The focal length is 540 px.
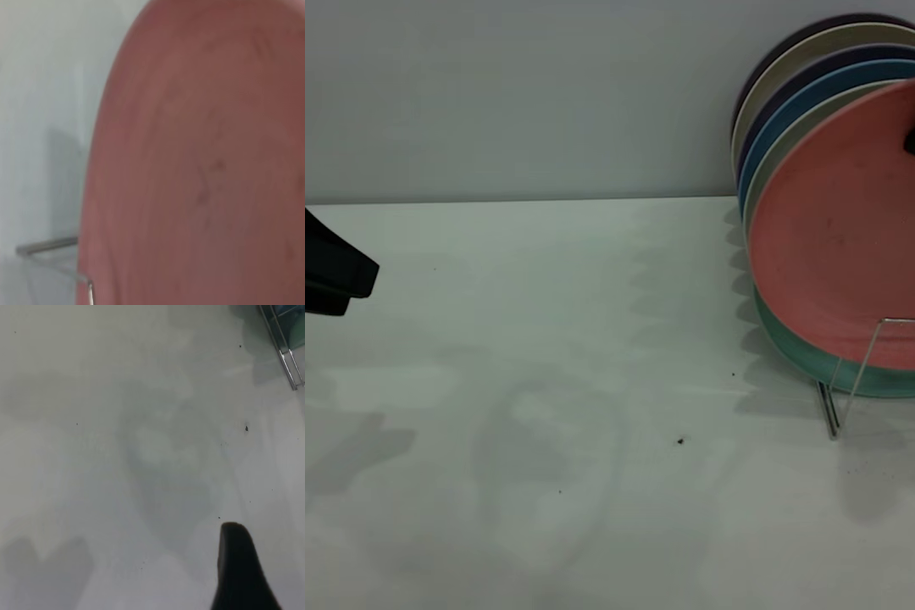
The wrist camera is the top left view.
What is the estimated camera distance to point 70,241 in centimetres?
30.6

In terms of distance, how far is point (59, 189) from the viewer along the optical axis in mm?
309

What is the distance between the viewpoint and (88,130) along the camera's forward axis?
32.2 centimetres

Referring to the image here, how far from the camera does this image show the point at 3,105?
0.304 m

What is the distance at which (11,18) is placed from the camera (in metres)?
0.315

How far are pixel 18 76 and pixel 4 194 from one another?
0.221 ft

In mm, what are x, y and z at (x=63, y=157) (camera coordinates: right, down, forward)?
(-51, 3, 314)

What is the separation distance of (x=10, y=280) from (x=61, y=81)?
0.116m

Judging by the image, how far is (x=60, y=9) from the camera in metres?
0.330

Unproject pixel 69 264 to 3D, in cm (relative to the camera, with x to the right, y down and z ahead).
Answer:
(-4.6, 6.3, 30.4)

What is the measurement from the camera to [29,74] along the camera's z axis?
0.314 metres

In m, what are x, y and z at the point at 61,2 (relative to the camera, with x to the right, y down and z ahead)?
(-0.054, -0.090, 0.331)

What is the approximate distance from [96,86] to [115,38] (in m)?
0.035

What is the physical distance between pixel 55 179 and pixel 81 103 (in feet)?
0.160

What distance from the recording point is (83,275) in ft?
0.927

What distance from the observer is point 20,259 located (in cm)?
29.3

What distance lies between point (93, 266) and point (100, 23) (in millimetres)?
152
